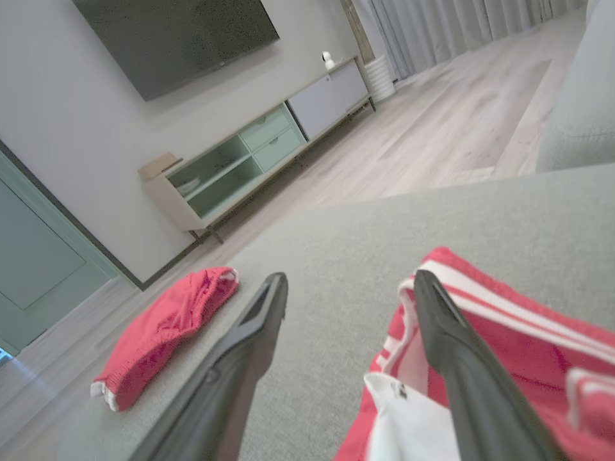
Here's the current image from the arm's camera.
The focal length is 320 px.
<question>Is the spot at pixel (414, 248) more in the foreground than the spot at pixel (252, 127)? (Y/N)</question>
<answer>Y</answer>
<question>Which of these two is further from the camera: the spot at pixel (227, 70), the spot at pixel (157, 194)?</question>
<answer>spot at pixel (227, 70)</answer>
<question>Tell me how far into the scene the spot at pixel (267, 150) sits, measured from the camera. (in m) A rough figure will do.</question>
<answer>2.2</answer>
<question>Could you check which is nearer to the camera, the spot at pixel (400, 51) or the spot at pixel (317, 40)?</question>
<answer>spot at pixel (317, 40)</answer>
<question>What distance is there between the spot at pixel (157, 194) and the spot at pixel (267, 150)? (in m) A rough figure will do.</question>
<answer>0.7</answer>
<question>Calculate the distance from the spot at pixel (400, 51) to the spot at pixel (227, 70). (in m) A rough figure will do.</question>
<answer>2.1</answer>
<question>Next, the distance between the spot at pixel (252, 127) and the spot at pixel (317, 40). (in m) A rough figure will do.</question>
<answer>1.3</answer>
